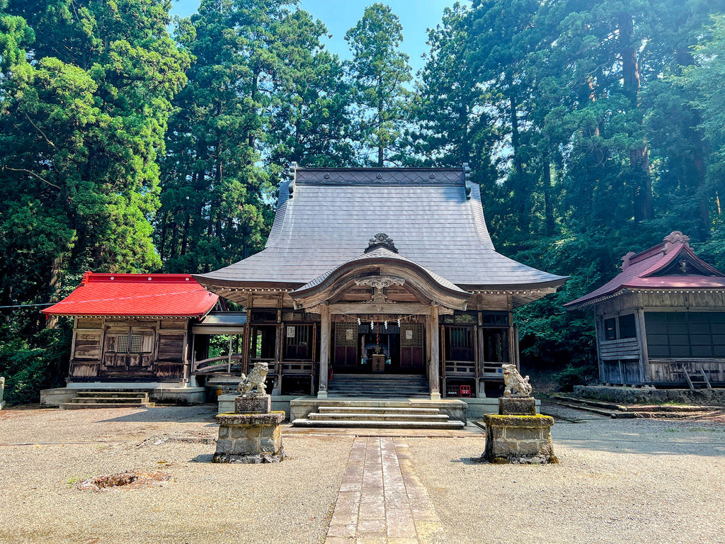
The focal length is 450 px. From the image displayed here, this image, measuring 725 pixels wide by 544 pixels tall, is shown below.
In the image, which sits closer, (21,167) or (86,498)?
(86,498)

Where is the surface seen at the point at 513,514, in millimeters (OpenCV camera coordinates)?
(1464, 2349, 4406)

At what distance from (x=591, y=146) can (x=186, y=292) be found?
20.9 meters

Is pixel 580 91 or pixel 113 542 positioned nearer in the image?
pixel 113 542

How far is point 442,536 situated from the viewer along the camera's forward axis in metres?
3.79

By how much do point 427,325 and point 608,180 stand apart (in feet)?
57.7

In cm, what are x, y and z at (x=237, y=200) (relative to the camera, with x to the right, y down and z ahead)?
(-726, -417, 2642)

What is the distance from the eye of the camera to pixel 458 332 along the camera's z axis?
1462cm

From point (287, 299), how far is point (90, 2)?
23.9 m

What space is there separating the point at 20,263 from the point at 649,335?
26.5 metres

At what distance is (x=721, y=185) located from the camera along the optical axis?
65.7 ft

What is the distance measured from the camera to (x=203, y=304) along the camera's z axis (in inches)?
693

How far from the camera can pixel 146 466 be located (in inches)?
254

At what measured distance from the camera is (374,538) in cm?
366

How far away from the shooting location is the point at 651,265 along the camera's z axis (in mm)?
15156

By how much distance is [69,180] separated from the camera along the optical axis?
20.8 meters

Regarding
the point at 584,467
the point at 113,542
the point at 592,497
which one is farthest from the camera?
the point at 584,467

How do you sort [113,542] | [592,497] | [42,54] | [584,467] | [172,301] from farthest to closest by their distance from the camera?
[42,54] > [172,301] > [584,467] > [592,497] > [113,542]

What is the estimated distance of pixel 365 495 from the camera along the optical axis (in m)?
4.86

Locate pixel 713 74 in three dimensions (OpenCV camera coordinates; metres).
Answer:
(13.56, -7.65, 17.58)

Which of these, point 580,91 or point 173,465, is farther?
point 580,91

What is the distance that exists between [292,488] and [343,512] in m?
1.20

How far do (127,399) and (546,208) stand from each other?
79.9 ft
